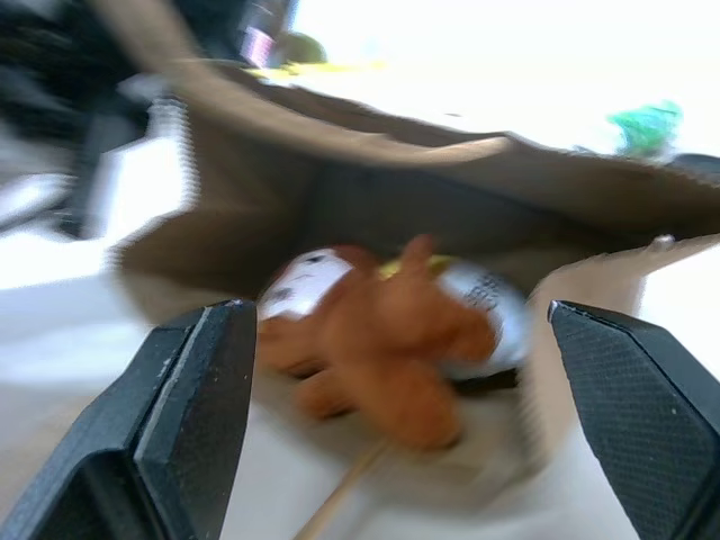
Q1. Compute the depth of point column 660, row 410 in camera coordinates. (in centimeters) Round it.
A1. 6 cm

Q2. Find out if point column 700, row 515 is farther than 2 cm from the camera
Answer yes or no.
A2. yes

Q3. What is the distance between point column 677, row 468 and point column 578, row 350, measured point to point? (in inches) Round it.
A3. 1 in

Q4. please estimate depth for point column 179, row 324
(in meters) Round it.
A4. 0.08 m

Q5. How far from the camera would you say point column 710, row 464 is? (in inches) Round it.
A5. 2 in

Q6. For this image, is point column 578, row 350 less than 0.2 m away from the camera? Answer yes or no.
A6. yes

